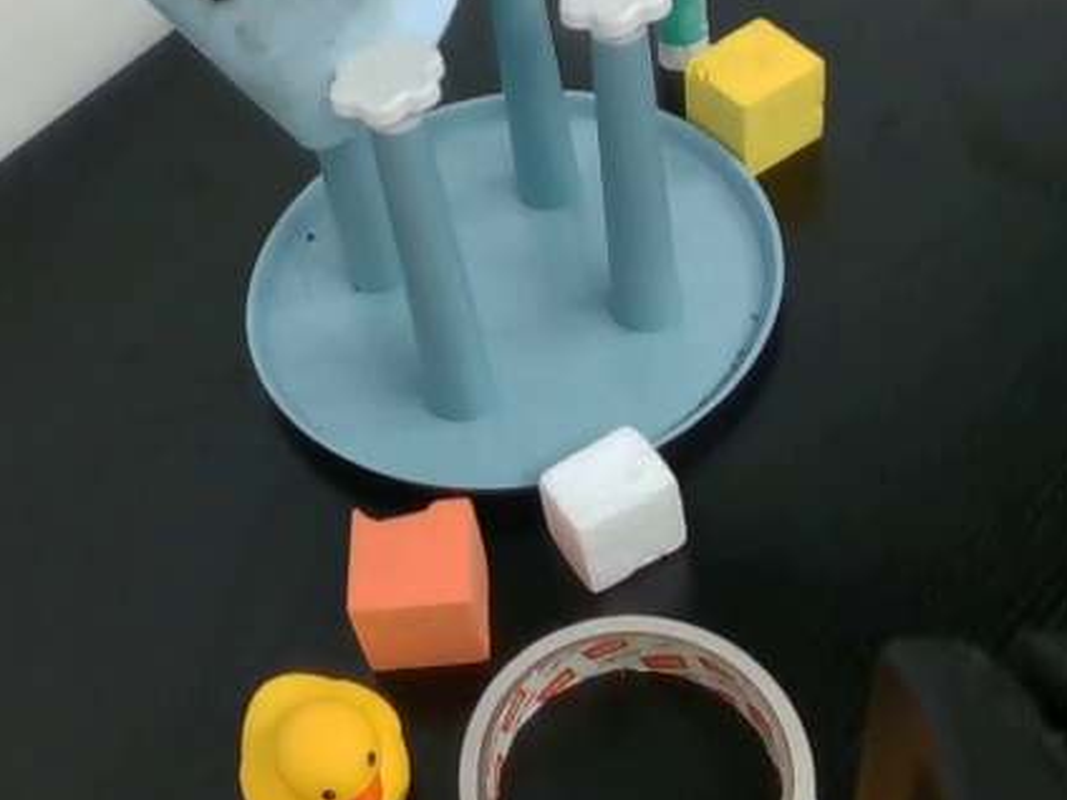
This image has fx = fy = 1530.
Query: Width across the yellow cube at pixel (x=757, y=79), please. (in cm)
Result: approx. 5.4 cm
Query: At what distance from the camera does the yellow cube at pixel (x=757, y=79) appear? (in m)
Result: approx. 0.566 m
